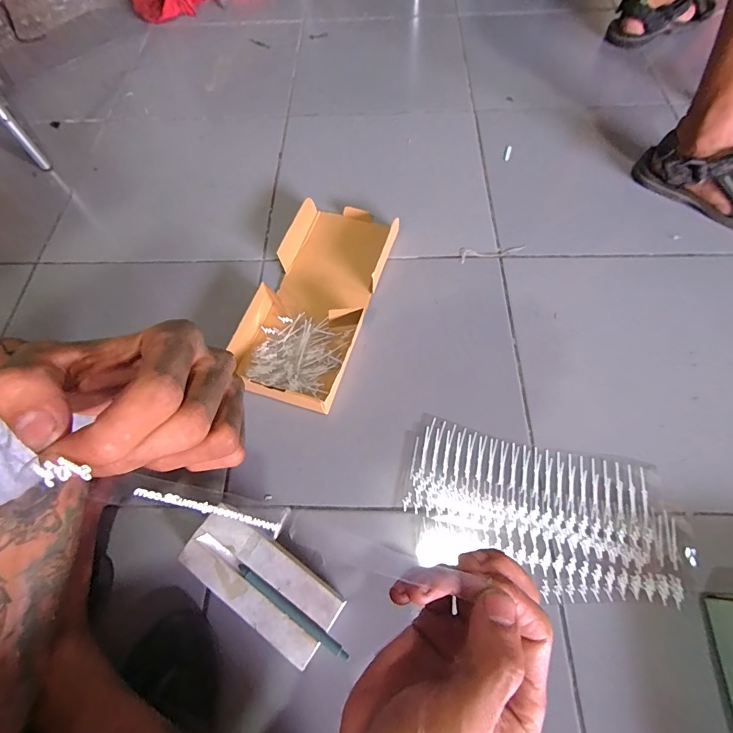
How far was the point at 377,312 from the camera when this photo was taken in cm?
60.5

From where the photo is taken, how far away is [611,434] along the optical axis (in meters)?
0.503

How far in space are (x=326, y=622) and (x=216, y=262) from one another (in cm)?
56.2

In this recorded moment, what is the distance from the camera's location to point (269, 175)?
73.5 cm

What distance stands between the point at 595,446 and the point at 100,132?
43.64 inches

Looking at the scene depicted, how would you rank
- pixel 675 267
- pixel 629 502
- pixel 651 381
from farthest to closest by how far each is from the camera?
pixel 675 267 → pixel 651 381 → pixel 629 502

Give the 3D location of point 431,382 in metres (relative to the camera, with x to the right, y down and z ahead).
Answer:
(0.095, 0.023, 0.553)

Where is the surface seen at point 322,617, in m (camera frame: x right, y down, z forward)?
(-0.046, 0.260, 0.391)

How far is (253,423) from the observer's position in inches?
21.12

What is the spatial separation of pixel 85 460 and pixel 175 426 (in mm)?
33

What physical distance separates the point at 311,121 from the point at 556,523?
86.4 centimetres

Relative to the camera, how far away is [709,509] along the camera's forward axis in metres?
0.460

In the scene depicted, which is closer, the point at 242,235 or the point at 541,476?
the point at 541,476

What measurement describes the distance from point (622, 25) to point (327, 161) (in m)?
0.734

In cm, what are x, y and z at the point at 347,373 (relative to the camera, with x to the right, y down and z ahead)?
(-2.8, 1.0, 56.5)

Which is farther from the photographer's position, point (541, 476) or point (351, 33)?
point (351, 33)

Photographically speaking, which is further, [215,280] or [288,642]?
[215,280]

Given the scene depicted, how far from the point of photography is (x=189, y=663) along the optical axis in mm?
404

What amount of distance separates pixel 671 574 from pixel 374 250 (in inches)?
22.89

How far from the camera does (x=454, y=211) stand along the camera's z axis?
671mm

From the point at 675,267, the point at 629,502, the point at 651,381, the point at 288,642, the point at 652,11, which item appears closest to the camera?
the point at 288,642

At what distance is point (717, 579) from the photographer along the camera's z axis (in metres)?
0.429

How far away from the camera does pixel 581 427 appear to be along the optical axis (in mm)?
508
